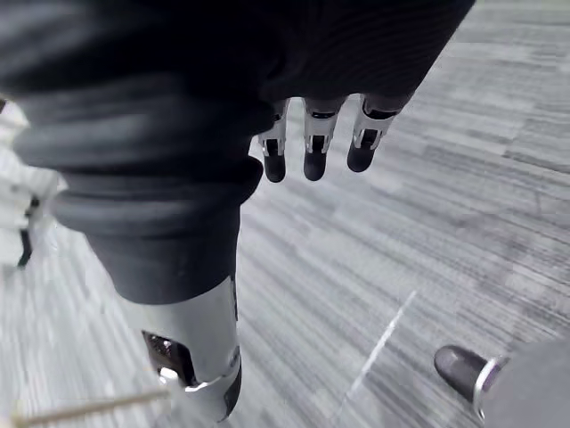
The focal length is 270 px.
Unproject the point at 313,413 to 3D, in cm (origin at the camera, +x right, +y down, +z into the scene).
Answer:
(7.0, 38.7, 54.7)

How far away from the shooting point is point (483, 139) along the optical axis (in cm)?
54.8

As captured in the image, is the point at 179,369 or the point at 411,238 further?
the point at 411,238

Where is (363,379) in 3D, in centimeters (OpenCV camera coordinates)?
(16.4, 30.1, 51.9)

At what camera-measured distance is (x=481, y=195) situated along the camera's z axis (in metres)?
0.519

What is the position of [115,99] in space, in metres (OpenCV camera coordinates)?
(-0.023, -0.018, 0.038)

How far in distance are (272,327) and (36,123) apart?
67.5cm

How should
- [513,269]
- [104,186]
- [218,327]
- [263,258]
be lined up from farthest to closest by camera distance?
1. [263,258]
2. [513,269]
3. [218,327]
4. [104,186]

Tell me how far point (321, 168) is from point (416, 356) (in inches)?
18.54

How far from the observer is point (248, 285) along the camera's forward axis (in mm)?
742

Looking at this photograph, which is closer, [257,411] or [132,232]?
[132,232]

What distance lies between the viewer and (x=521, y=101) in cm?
52.8

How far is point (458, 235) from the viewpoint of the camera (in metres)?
0.517

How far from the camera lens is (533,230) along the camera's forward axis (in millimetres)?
459

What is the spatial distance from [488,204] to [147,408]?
1023 millimetres

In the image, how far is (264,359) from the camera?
642mm

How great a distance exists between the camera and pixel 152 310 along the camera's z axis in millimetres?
57

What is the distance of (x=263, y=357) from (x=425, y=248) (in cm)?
44.2

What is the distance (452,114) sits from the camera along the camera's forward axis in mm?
598

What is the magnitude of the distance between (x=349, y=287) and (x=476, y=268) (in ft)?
0.774

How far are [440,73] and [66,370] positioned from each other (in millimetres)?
1665

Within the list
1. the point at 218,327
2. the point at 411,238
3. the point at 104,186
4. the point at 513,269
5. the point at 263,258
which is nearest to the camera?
the point at 104,186
